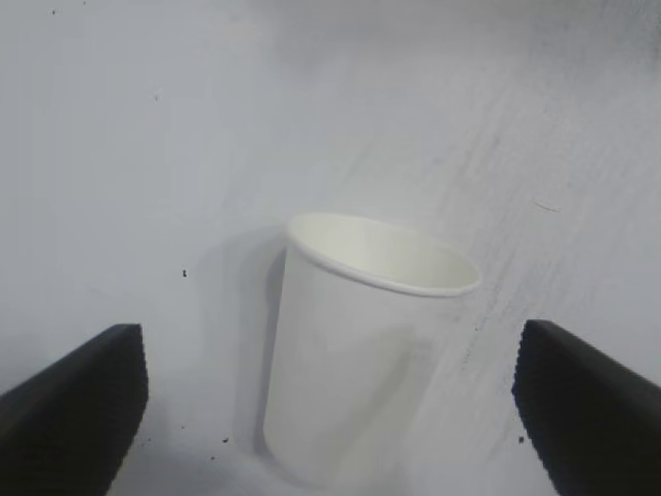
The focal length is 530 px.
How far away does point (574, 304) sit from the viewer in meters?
0.21

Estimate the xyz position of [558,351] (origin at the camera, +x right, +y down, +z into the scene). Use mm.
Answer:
(43, 23, 105)

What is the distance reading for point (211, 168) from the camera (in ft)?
0.72

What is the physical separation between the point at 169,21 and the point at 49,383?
6.79 inches

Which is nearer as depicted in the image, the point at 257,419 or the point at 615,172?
the point at 615,172

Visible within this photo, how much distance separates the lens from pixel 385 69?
0.21 m

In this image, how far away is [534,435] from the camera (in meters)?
0.12

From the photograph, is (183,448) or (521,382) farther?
(183,448)

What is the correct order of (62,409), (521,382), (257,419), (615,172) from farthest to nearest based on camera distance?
(257,419), (615,172), (521,382), (62,409)

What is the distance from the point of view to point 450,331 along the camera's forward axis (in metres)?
0.21

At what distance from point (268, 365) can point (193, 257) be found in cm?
5.5

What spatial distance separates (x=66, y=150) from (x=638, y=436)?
227mm

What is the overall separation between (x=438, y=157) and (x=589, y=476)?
0.445 feet

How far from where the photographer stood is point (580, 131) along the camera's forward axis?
203 millimetres

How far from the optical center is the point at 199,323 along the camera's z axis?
22.5cm

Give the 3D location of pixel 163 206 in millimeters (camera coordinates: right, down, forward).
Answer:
(-73, -12, 224)

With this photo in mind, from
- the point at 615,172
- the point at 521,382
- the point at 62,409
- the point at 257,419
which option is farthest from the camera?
the point at 257,419

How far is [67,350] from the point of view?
233 mm

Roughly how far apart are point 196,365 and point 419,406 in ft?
0.31

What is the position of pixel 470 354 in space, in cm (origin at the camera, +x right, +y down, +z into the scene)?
(5.3, 4.8, 21.3)

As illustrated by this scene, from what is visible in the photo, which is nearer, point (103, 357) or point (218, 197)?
point (103, 357)

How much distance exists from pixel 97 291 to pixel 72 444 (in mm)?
151

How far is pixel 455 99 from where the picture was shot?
20.8 centimetres
